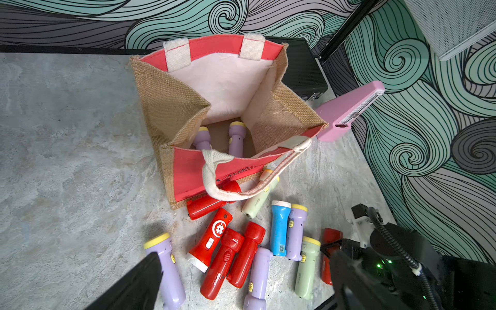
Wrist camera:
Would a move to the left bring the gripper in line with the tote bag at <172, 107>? yes
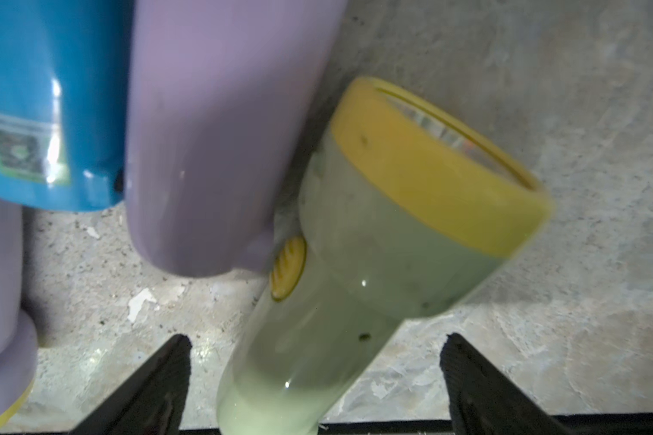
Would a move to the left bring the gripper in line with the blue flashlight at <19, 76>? yes
